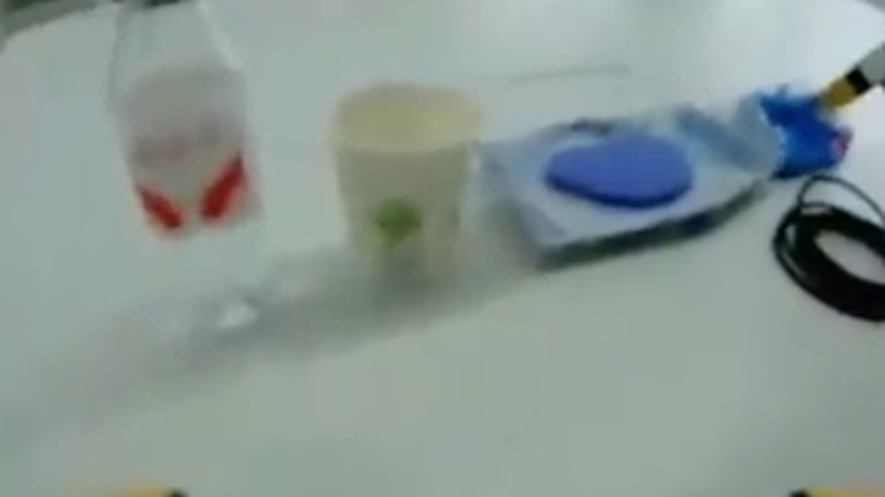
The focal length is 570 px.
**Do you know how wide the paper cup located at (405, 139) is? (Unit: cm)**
The estimated width of the paper cup located at (405, 139) is 5.7 centimeters.

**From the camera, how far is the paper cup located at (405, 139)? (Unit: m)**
The paper cup located at (405, 139) lies at roughly 0.236 meters from the camera.

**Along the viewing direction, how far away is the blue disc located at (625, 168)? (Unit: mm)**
Measured from the camera, the blue disc located at (625, 168) is 356 millimeters away.

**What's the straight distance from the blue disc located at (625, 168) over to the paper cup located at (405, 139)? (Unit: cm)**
The estimated distance from the paper cup located at (405, 139) to the blue disc located at (625, 168) is 17.4 centimeters.

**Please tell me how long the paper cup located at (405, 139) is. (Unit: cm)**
The maximum extent of the paper cup located at (405, 139) is roughly 8.6 centimeters.

